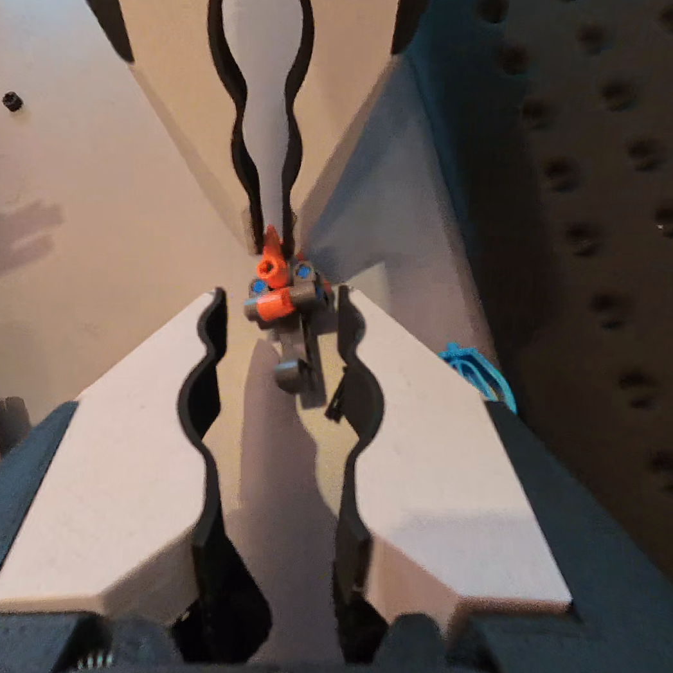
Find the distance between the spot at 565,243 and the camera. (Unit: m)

0.157

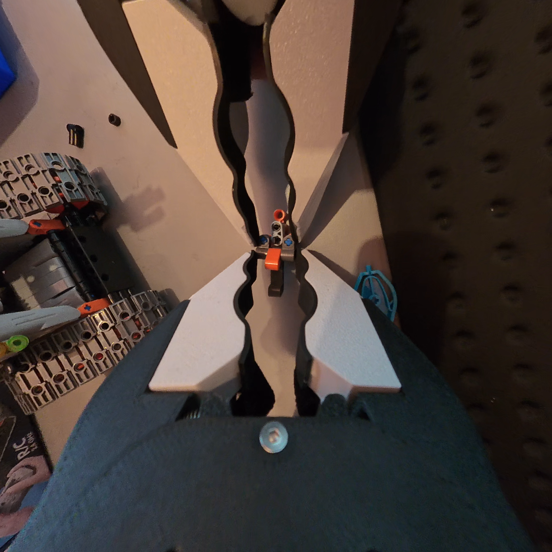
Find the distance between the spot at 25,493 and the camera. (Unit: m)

0.269

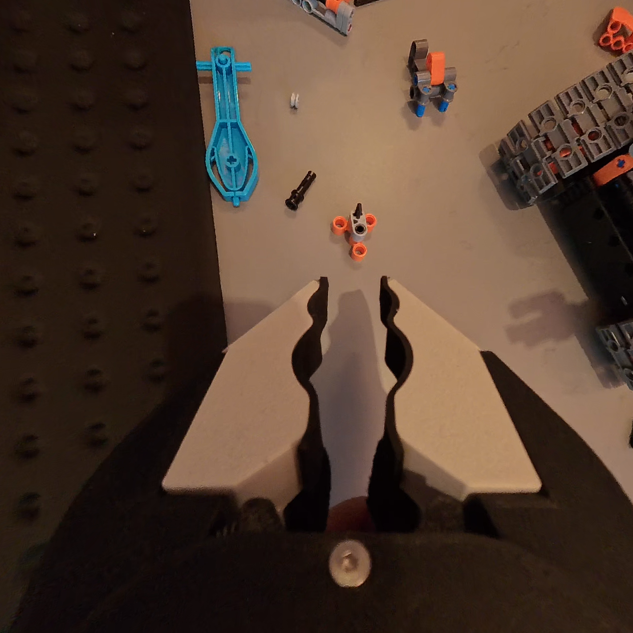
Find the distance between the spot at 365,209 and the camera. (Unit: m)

0.199

